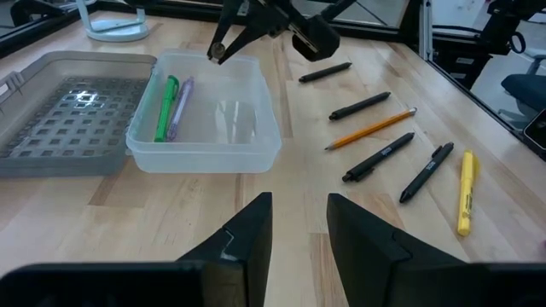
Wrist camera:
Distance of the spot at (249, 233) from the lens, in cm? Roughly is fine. I'd estimate 7 cm.
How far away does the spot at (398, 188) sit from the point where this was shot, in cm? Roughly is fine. Maybe 29 cm.
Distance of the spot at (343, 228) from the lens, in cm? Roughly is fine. 9 cm or so.
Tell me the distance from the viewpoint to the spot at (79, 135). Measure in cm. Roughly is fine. I'd estimate 29 cm.
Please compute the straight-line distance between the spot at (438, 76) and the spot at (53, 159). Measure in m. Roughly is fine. Estimated: 0.63 m.
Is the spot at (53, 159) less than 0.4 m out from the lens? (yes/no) Yes
